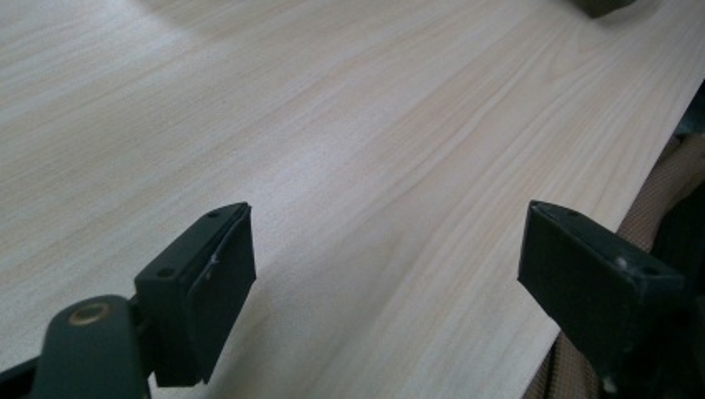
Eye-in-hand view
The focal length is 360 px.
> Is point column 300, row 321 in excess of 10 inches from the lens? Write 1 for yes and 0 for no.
0
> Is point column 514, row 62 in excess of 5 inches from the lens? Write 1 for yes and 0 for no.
1
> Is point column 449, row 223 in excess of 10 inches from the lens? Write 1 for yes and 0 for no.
0
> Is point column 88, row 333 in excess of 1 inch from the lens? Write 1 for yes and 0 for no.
1
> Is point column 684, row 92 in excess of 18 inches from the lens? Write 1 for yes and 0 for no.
0
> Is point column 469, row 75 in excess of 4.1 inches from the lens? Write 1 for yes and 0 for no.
1
